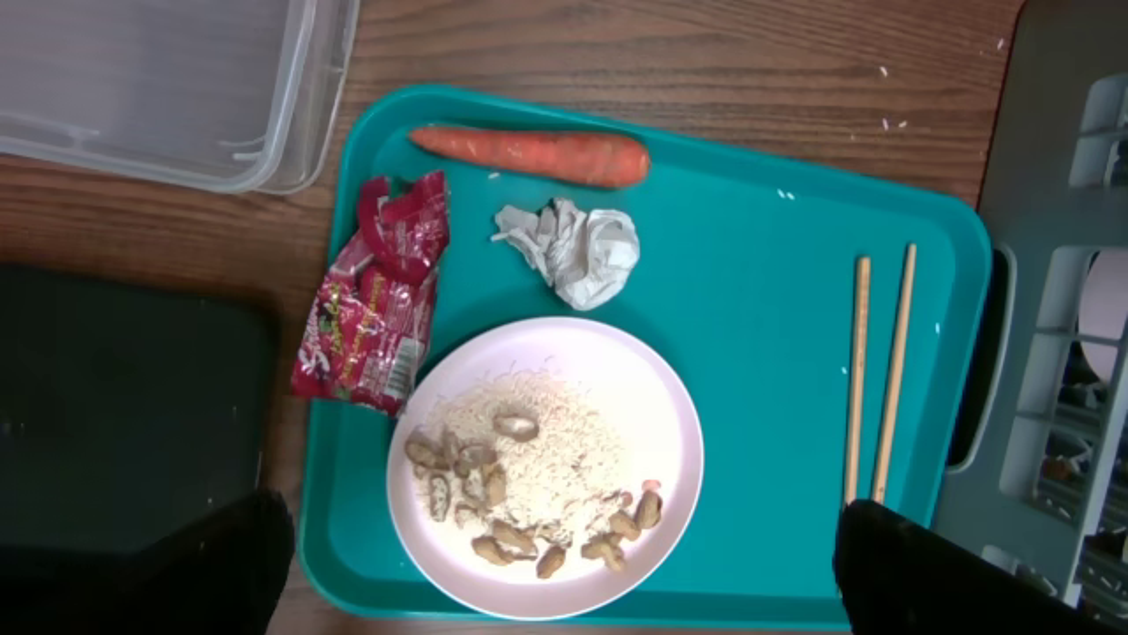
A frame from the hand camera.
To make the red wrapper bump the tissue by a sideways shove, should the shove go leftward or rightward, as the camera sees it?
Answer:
rightward
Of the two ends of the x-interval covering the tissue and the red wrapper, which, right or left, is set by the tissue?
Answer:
right
